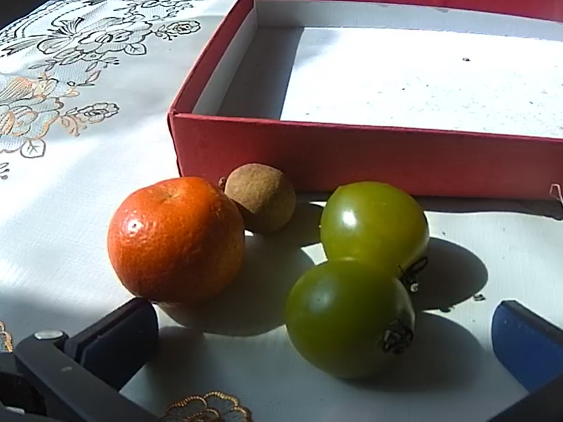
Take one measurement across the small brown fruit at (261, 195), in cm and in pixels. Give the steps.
True span ≈ 2.6 cm
Endpoints: (243, 165), (282, 228)
Apparent span = sqrt((282 - 243)^2 + (228 - 165)^2) = 74 px
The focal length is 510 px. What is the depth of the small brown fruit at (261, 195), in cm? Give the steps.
Distance from the camera = focal length * true span / apparent span = 510 * 2.6 / 74 = 17.9 cm
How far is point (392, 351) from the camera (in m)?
0.124
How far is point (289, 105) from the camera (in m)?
0.254
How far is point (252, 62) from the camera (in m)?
0.292
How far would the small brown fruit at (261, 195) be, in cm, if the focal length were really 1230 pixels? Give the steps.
Distance from the camera = focal length * true span / apparent span = 1230 * 2.6 / 74 = 43.2 cm
